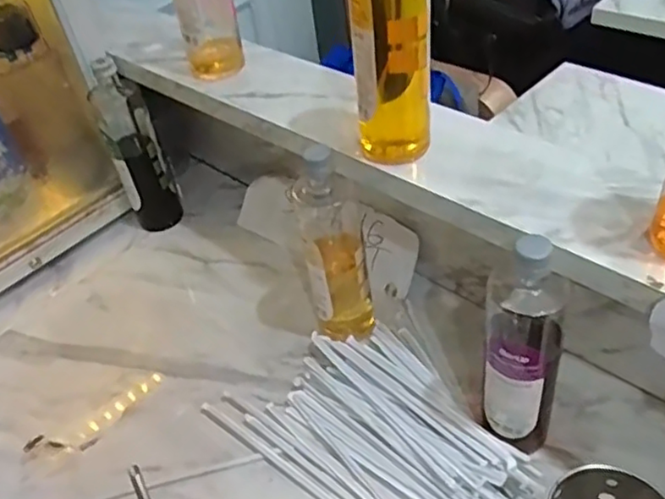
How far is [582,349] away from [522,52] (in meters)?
1.173

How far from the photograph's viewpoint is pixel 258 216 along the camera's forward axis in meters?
0.989

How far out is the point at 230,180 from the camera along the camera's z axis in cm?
111.6

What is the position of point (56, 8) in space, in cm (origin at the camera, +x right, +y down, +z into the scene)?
(-34.3, -29.9, 80.7)

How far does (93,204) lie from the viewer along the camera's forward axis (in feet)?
3.315

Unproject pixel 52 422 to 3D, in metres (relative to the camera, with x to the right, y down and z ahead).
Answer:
(-0.337, 0.208, 0.784)

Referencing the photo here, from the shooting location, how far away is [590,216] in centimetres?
56.3

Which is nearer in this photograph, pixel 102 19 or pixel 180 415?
pixel 180 415

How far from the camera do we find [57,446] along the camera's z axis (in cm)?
76.2

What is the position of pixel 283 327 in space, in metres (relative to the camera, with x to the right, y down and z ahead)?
(-0.064, 0.103, 0.857)

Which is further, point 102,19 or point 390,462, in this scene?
point 102,19

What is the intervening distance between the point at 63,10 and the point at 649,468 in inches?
33.69

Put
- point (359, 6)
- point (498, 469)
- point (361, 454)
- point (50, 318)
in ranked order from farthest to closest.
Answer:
point (50, 318), point (361, 454), point (498, 469), point (359, 6)

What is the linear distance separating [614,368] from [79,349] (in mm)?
676

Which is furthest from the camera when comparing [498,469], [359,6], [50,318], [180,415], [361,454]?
[50,318]

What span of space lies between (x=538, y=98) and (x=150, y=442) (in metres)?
0.996

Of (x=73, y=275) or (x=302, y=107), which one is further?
(x=73, y=275)

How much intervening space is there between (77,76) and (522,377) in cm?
74.3

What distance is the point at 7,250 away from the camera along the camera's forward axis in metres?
0.945

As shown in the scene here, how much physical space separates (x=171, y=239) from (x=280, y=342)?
0.861ft

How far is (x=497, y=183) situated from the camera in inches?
23.82

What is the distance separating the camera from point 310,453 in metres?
0.709

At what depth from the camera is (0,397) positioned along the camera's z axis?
0.815m
